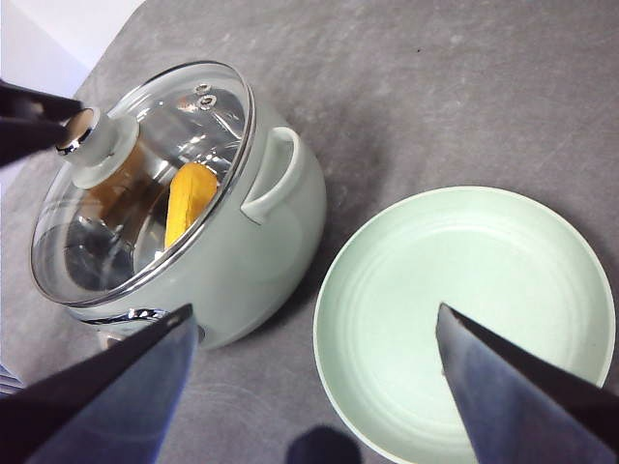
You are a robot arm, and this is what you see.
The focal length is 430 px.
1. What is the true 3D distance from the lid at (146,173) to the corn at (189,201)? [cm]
7.6 cm.
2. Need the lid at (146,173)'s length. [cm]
23.3 cm.
